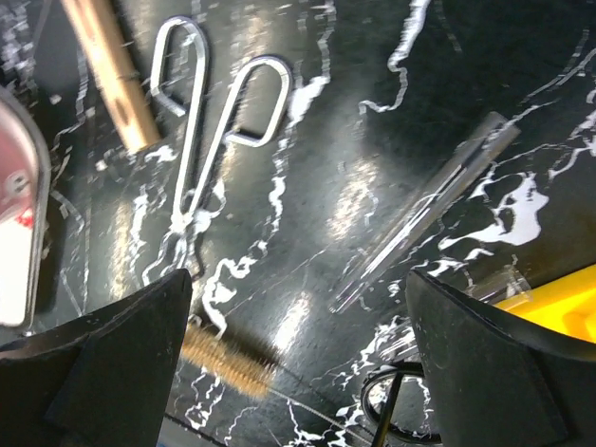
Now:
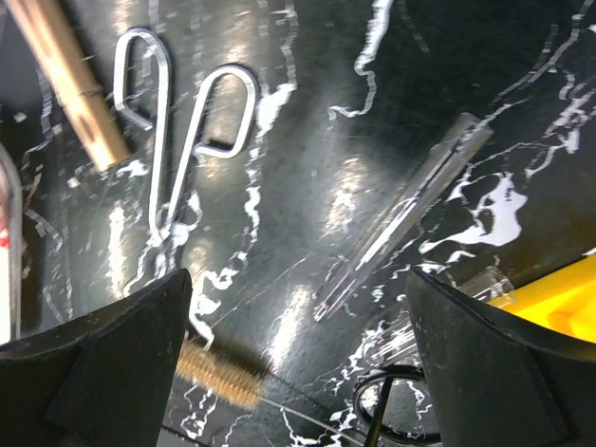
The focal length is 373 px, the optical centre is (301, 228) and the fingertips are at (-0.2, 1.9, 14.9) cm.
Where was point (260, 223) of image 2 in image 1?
[283, 213]
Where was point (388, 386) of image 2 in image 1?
[398, 383]
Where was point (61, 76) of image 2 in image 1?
[101, 59]
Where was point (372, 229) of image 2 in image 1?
[393, 223]
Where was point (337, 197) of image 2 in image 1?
[361, 191]
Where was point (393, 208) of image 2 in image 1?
[416, 203]
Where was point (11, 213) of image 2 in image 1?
[38, 193]
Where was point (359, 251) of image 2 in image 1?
[378, 245]
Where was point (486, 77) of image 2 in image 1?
[516, 78]
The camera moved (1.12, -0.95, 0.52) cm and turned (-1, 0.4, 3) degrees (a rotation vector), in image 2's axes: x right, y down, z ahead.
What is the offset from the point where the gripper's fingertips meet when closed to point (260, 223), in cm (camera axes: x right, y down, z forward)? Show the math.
Same point in image 1: (283, 213)
Lens distortion: small
Corrected for the turn = (283, 213) rotated by (1, -0.4, -3) degrees = (279, 208)
Parallax in x = 279 − 260 = 19 px
Pixels from centre = 279 − 301 = -22 px
Depth = (focal length × move right − pixels from centre × move ahead) / parallax = (373 × 1.12 − (-22) × 0.52) / 19 = (417.76 − (-11.44)) / 19 = 429.2 / 19 = 22.6 cm
Right of the camera = (x − centre x) × depth / focal length = (260 − 301) × 22.6 / 373 = -2.5 cm
Down from the camera = (y − centre y) × depth / focal length = (223 − 228) × 22.6 / 373 = -0.3 cm
Offset = (right, down, depth) − fingertips = (-2.5, -0.3, 22.6) − (-0.2, 1.9, 14.9) = (-2.3, -2.2, 7.7) cm
Between the fingers? no
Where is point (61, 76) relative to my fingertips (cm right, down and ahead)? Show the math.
Same point in image 1: (101, 59)
Lens distortion: small
Corrected for the turn = (101, 59) rotated by (1, -0.4, -3) degrees = (87, 61)
Parallax in x = 87 − 61 = 26 px
Pixels from centre = 87 − 301 = -214 px
Depth = (focal length × move right − pixels from centre × move ahead) / parallax = (373 × 1.12 − (-214) × 0.52) / 26 = (417.76 − (-111.28)) / 26 = 529.04 / 26 = 20.3 cm
Right of the camera ≈ -13.3 cm
Down from the camera ≈ -8.4 cm
Offset = (right, down, depth) − fingertips = (-13.3, -8.4, 20.3) − (-0.2, 1.9, 14.9) = (-13.1, -10.3, 5.4) cm
Between the fingers? no
